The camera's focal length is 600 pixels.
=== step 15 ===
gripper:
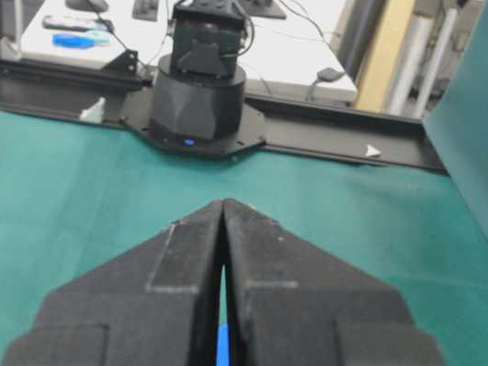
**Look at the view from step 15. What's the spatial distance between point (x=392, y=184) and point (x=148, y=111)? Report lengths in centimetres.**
32.1 cm

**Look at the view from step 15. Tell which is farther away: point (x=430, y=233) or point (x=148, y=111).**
point (x=148, y=111)

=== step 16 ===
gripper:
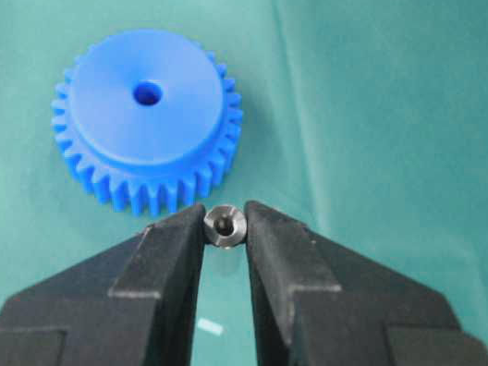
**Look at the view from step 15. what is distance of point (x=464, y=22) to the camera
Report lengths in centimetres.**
271.7 cm

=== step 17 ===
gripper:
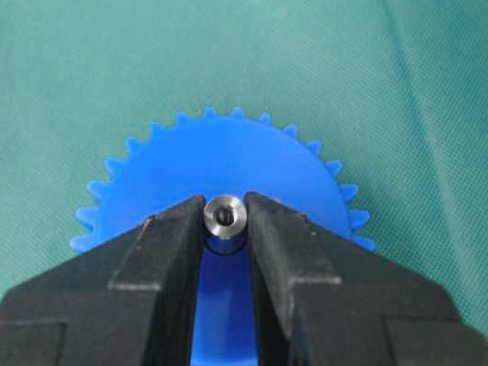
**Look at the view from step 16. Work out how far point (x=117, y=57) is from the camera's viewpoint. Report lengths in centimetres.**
25.3 cm

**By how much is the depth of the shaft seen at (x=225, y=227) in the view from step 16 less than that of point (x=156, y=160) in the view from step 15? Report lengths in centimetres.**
57.3 cm

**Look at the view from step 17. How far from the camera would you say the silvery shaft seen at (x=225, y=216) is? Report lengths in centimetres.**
14.4 cm

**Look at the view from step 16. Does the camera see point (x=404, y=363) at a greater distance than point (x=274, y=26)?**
no

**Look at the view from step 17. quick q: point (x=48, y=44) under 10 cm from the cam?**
no

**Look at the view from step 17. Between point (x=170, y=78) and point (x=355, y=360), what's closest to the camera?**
point (x=355, y=360)

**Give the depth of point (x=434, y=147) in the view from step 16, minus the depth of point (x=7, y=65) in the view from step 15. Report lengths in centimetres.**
-58.9 cm

